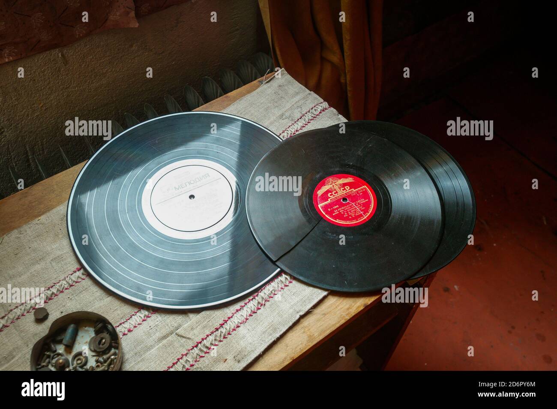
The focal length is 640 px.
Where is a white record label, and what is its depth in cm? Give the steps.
Location: (189, 199)
Endpoints: (142, 208), (235, 190)
Size in pixels = √((235 − 142)² + (208 − 190)²) = 95 px
Physical size ≈ 10.7 cm
Distance from the camera = focal length × physical size ÷ size in pixels = 640 × 10.7 ÷ 95 = 72.1 cm
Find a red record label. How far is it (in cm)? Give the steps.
Location: (345, 200)
Endpoints: (313, 193), (376, 207)
Size in pixels = √((376 − 313)² + (207 − 193)²) = 65 px
Physical size ≈ 7.3 cm
Distance from the camera = focal length × physical size ÷ size in pixels = 640 × 7.3 ÷ 65 = 71.9 cm
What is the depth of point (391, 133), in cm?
79.2
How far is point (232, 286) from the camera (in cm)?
67.7
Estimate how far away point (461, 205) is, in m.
0.742
